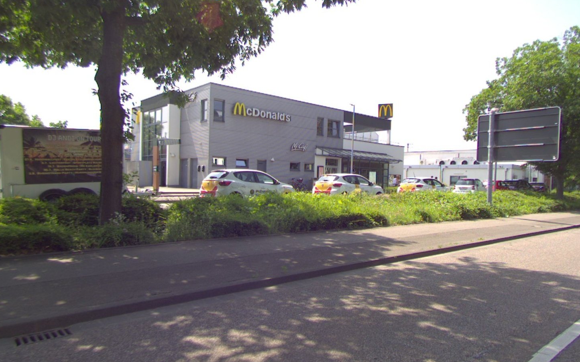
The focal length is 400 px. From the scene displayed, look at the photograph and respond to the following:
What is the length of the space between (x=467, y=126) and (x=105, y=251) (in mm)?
36551

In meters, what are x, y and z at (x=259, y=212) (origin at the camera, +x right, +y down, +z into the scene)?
(-0.84, 0.84, 10.80)

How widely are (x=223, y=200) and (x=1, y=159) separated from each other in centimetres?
569

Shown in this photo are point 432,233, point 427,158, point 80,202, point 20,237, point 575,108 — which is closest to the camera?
point 20,237

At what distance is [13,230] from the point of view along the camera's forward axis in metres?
6.54

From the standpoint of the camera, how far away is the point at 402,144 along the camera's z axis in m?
46.3

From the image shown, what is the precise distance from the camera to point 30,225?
26.6 ft

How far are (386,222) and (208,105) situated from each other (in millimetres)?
19570

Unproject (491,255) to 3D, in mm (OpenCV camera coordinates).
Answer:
(4620, 1661, 9289)

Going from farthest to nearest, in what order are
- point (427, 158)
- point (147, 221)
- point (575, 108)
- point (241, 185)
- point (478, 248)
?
point (427, 158) > point (575, 108) > point (241, 185) > point (478, 248) > point (147, 221)

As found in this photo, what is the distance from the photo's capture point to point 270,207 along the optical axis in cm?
1156

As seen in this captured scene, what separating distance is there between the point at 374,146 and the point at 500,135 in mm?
22828

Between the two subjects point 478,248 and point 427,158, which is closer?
point 478,248

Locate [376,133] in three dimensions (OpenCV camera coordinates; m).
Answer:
(9.54, -5.03, 44.46)

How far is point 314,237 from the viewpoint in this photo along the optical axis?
393 inches

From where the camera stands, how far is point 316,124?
3686 centimetres

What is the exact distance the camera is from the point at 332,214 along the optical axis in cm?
1175

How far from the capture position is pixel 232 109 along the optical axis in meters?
30.6

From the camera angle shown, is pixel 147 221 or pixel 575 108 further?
pixel 575 108

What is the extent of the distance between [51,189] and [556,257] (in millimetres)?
12504

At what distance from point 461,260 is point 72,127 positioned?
34.0 feet

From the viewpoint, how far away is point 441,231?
12309 millimetres
